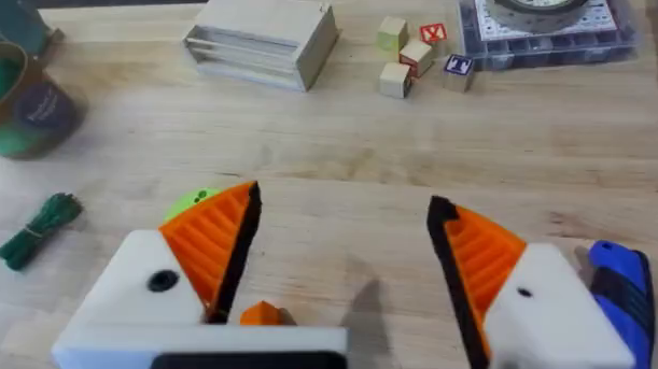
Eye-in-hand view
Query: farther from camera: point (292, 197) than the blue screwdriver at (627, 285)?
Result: yes
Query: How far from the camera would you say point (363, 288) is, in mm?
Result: 388
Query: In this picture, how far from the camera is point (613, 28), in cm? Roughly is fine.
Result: 43
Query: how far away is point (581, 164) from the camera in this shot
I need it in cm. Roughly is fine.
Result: 40
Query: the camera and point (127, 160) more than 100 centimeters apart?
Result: no
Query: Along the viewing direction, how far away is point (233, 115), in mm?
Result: 525
